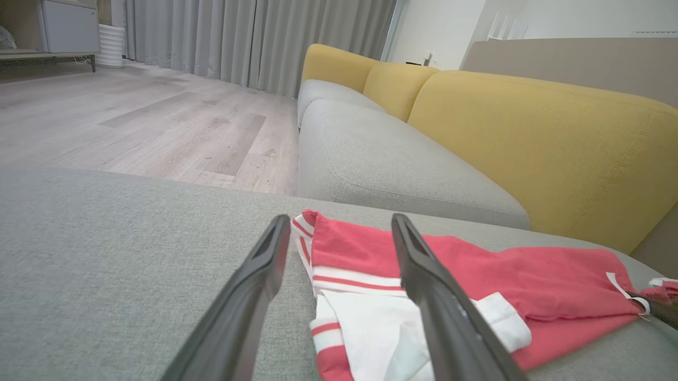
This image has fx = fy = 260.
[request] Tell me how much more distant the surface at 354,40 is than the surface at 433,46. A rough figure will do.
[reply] The surface at 354,40 is farther by 111 centimeters.
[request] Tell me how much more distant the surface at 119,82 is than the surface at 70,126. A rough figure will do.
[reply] The surface at 119,82 is farther by 82 centimeters.
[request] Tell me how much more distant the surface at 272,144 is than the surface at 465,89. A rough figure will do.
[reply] The surface at 272,144 is farther by 51 centimeters.
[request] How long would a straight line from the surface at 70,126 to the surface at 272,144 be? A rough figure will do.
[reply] Roughly 94 centimeters in a straight line.
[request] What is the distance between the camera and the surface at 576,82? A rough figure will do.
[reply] I'd say 93 centimeters.
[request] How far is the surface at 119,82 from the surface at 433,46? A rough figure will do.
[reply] Close to 247 centimeters.
